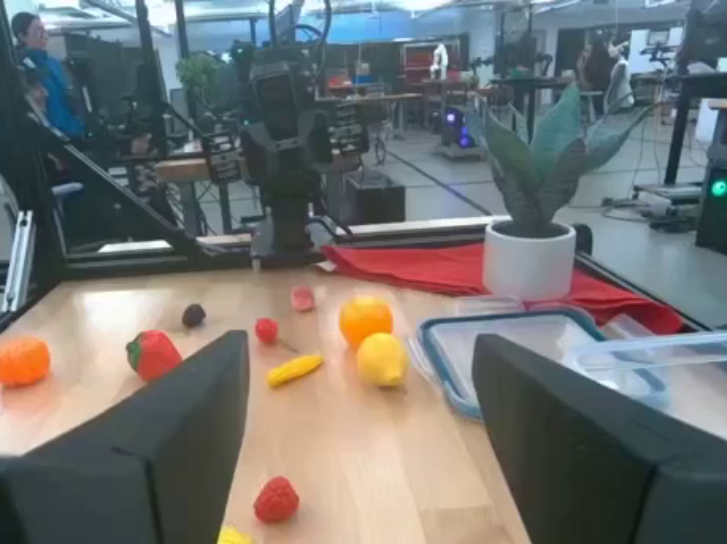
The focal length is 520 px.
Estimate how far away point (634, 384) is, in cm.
41.6
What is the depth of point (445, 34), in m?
4.071
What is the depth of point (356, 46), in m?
3.960
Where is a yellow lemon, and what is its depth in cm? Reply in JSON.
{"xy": [383, 351], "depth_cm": 43.4}
